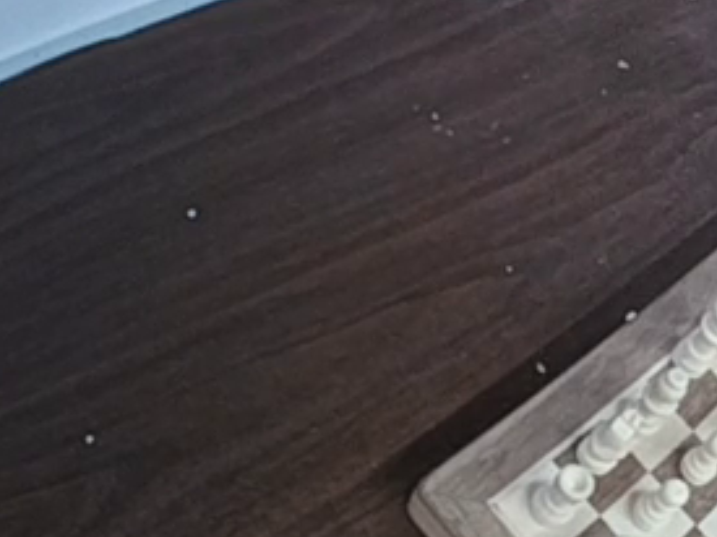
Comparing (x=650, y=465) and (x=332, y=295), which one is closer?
(x=650, y=465)

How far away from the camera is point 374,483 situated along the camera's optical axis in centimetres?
35.2

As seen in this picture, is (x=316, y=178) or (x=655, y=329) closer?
(x=655, y=329)

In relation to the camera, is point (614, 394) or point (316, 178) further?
point (316, 178)

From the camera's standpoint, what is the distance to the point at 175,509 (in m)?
0.335

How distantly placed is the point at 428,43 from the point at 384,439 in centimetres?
25.0

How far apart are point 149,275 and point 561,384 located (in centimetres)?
19.0

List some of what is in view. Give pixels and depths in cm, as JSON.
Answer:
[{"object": "board", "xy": [608, 358], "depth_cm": 37.1}]

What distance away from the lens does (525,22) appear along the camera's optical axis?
52.7 centimetres

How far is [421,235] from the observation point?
424 mm

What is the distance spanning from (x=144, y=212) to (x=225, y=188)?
4.1 cm

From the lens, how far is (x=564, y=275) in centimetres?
42.2

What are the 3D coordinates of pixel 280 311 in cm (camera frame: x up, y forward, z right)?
(-1.9, 39.2, -3.5)

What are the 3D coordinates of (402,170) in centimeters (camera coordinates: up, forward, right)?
(5.0, 44.6, 2.3)

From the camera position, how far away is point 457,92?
0.483 m

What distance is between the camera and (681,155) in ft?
1.575

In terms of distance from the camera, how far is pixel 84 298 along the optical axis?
0.384 metres
